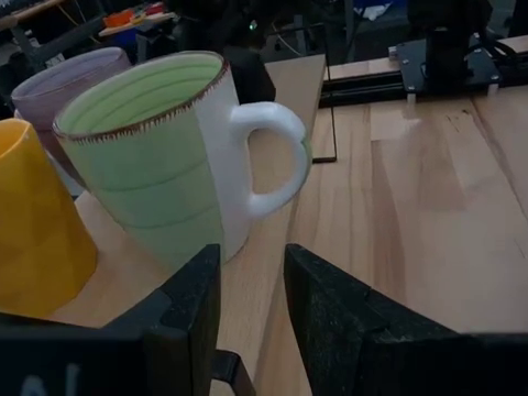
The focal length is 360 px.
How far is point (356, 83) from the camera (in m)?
0.626
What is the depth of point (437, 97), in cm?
55.1
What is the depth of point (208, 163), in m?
0.156
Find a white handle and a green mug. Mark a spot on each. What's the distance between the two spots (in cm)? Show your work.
White handle: pixel (265, 114), depth ≈ 15.7 cm
Green mug: pixel (153, 130), depth ≈ 13.8 cm
Difference in the image plane ≈ 4.7 cm
Depth difference = 15.7 - 13.8 = 1.9 cm
Total distance = √(difference in the image plane² + depth difference²) = √(4.7² + 1.9²) = 5.1 cm
